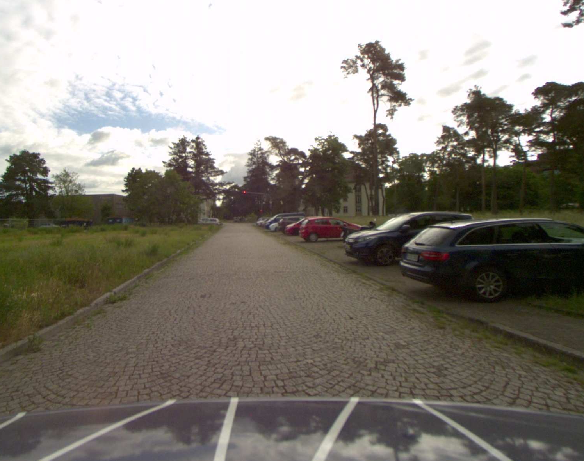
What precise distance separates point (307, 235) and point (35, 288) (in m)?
16.3

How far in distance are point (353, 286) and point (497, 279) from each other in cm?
315

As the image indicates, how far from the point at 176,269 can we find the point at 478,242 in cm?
880

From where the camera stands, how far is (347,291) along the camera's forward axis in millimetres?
8488

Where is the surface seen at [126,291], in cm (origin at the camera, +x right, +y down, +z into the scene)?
(-398, 147, 797)

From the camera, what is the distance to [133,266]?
34.6ft

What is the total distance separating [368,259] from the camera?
11.3 metres

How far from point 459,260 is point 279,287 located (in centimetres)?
387

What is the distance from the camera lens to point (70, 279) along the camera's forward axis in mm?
7243

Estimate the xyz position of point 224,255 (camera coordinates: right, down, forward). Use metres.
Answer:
(-3.10, 1.09, 15.41)

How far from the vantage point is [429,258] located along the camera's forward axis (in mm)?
6808

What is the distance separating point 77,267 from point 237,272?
4430 mm

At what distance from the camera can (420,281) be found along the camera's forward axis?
7.10m

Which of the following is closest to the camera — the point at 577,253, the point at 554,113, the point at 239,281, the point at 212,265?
the point at 577,253

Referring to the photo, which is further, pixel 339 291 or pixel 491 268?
pixel 339 291

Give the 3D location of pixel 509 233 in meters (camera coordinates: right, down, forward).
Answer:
(3.75, 0.04, 7.04)

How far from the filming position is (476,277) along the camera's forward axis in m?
6.69

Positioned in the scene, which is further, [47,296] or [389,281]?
[389,281]

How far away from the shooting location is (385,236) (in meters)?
11.4

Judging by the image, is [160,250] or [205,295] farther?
[160,250]

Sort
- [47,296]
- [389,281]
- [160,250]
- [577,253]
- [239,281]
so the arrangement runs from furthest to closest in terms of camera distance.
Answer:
1. [160,250]
2. [389,281]
3. [239,281]
4. [577,253]
5. [47,296]

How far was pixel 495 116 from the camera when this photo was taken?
5751 cm

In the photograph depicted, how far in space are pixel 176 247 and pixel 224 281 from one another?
8900 mm
